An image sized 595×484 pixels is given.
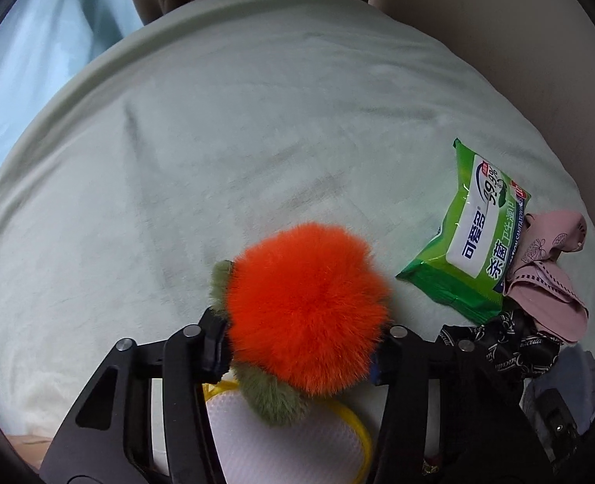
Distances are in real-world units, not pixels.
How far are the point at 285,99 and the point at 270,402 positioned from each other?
0.698 feet

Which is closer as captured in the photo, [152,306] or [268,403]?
[268,403]

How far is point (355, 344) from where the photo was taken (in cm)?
7.6

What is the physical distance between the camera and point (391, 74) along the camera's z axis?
198mm

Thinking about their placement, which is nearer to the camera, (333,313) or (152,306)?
(333,313)

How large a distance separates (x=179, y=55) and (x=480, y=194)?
36.3 cm

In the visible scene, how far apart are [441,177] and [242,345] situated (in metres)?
0.174

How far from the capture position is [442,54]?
0.218 metres

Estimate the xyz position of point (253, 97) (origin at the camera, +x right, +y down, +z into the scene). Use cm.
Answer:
(-3.9, -12.8, 18.2)

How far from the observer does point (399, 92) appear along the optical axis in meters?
0.188

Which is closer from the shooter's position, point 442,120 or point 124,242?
point 124,242

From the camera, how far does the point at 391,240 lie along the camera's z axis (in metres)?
0.137

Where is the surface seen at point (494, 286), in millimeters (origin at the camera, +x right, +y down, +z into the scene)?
(110, 27, 98)

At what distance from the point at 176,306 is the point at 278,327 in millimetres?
77

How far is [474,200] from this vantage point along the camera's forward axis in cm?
11.1

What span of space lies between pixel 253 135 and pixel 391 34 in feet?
0.932

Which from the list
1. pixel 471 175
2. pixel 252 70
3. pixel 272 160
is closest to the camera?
pixel 471 175

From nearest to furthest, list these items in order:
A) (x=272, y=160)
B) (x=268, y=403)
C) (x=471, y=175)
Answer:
(x=268, y=403) → (x=471, y=175) → (x=272, y=160)

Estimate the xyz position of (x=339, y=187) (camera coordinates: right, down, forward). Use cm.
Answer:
(2.7, -3.5, 15.2)

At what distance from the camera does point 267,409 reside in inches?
2.99

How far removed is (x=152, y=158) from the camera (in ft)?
0.529

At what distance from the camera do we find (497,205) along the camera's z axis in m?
0.107

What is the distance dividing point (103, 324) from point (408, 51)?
0.432 metres
